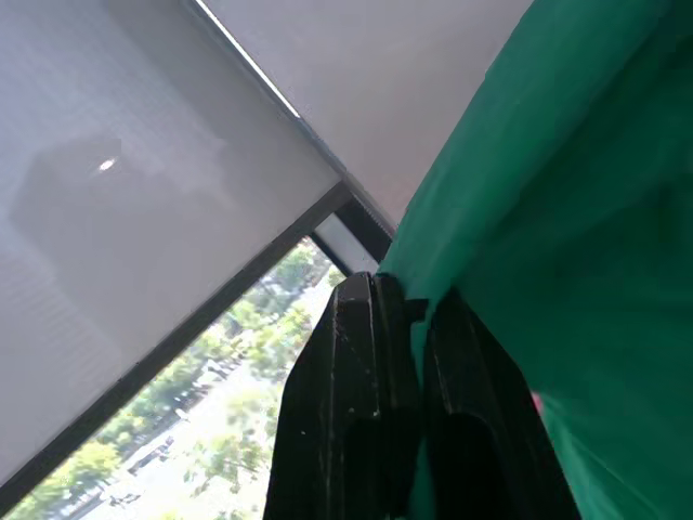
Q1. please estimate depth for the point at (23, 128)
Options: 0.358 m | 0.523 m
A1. 0.523 m

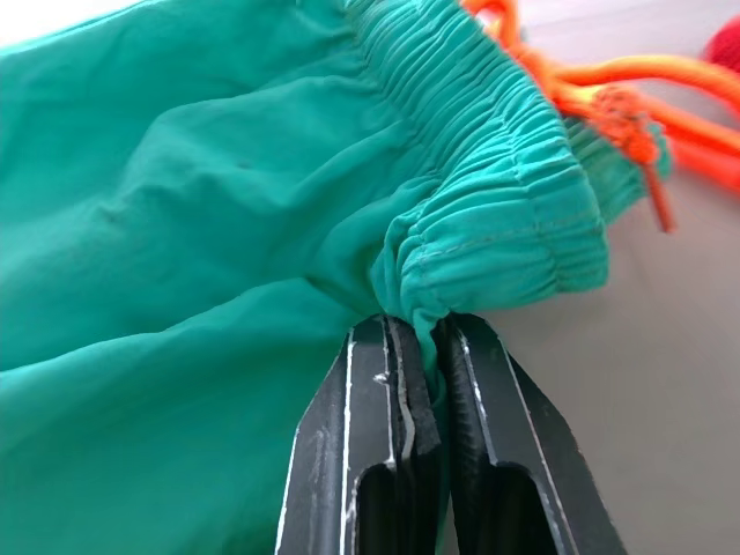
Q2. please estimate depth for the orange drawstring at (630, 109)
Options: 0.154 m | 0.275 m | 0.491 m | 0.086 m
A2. 0.086 m

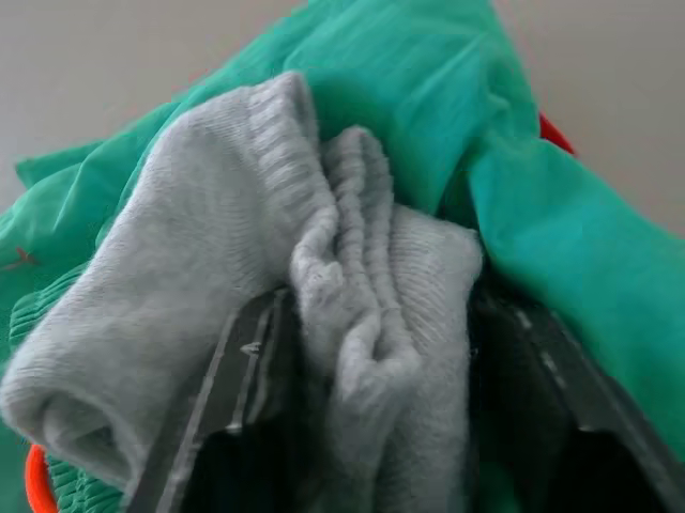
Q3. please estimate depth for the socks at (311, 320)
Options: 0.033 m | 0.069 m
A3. 0.069 m

